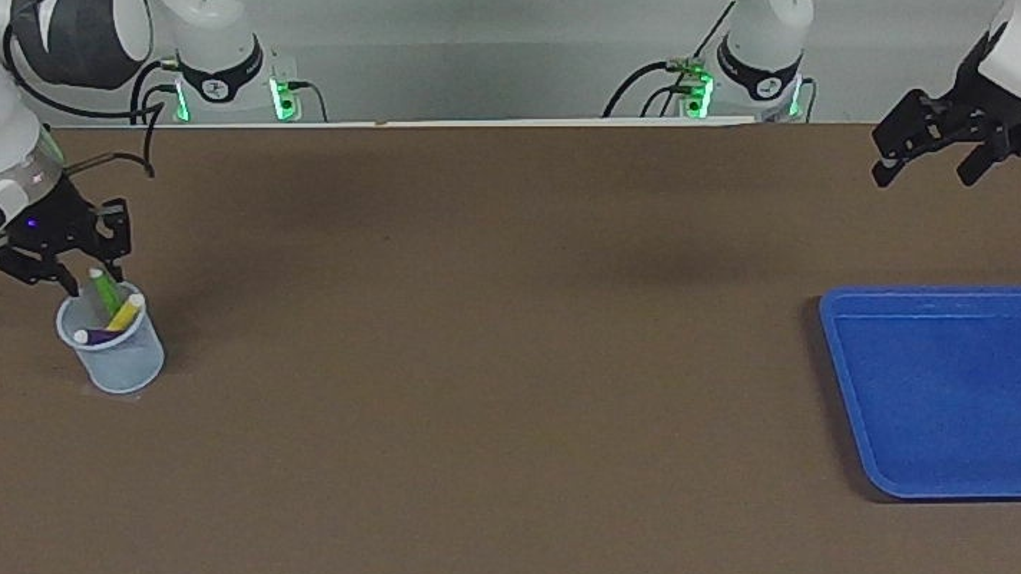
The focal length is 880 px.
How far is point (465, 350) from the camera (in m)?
1.033
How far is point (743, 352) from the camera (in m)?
1.040
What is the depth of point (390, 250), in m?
1.115
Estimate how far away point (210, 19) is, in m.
1.204
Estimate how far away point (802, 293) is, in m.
1.082
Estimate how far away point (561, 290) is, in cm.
108.3
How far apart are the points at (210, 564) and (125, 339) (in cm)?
25.8
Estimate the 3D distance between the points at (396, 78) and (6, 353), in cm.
114.6
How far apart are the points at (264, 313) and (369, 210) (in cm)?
19.8
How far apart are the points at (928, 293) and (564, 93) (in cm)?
113.7
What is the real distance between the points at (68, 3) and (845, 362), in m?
0.855
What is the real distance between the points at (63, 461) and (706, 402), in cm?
70.6
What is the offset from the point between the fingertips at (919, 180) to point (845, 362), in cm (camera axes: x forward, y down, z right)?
17.8, 18.4, 0.0
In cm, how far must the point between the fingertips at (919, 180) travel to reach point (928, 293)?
27.9
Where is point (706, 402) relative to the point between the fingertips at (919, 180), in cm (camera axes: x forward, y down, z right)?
17.3, 22.9, -16.0
